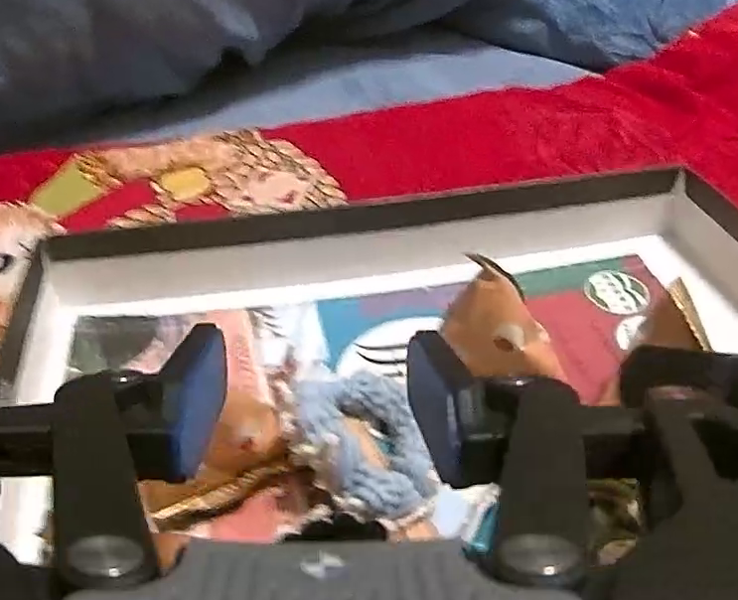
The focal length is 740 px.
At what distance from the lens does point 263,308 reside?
317 millimetres

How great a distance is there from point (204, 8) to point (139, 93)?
0.274ft

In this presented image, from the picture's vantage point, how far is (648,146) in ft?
1.53

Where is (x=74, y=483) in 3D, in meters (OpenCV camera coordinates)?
(-0.032, 0.021, 0.076)

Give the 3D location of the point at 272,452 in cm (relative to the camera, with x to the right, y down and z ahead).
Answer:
(-3.1, 5.1, 23.9)

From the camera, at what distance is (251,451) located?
23.2 centimetres

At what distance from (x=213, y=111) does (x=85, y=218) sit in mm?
182

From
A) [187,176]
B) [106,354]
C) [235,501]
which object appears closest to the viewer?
[235,501]

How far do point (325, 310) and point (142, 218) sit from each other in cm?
13.6

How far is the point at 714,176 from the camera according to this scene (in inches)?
16.51

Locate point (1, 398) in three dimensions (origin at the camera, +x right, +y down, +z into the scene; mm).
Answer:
(-125, 38, 232)

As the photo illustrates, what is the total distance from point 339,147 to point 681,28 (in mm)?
342

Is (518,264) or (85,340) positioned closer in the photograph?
(85,340)

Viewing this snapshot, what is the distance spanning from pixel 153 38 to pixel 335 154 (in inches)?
5.97

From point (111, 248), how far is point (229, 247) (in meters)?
0.05

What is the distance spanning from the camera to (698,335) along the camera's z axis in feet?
0.78

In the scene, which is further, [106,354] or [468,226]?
[468,226]

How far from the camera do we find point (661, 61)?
0.54 metres

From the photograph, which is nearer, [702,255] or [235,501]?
[235,501]

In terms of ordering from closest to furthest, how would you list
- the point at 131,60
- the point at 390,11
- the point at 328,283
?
the point at 328,283 < the point at 131,60 < the point at 390,11

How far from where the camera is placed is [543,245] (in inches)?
13.69

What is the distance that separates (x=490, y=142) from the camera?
0.46m

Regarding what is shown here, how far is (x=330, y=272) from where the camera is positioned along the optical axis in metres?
0.33
